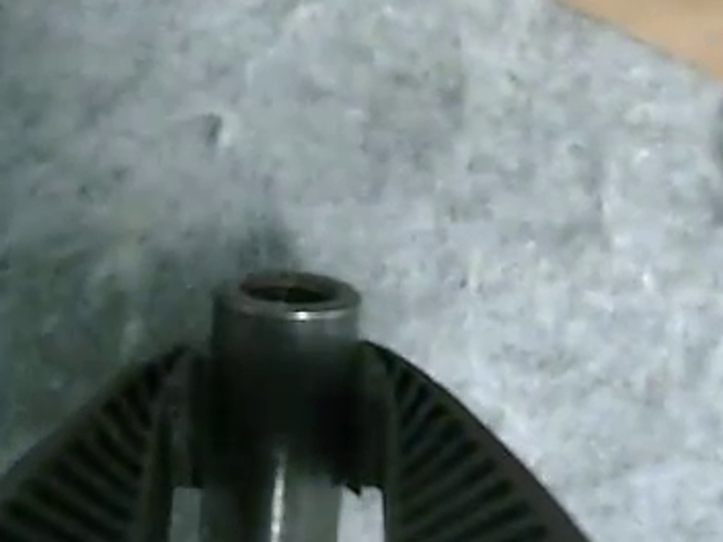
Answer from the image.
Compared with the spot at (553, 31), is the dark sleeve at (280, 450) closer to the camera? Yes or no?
yes
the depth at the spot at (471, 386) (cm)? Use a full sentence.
Along the camera's viewing axis, the spot at (471, 386) is 13.9 cm out.
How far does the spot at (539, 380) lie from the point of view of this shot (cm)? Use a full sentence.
Relative to the camera, the spot at (539, 380) sits at a depth of 14.1 cm.
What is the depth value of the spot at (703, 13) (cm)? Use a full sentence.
From the lens, the spot at (703, 13) is about 14.4 cm away.
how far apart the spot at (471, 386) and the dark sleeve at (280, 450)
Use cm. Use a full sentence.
The vector from the spot at (471, 386) to the dark sleeve at (280, 450) has a length of 3.7 cm.
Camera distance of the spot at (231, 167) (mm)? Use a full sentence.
From where the picture was taken, the spot at (231, 167) is about 139 mm away.
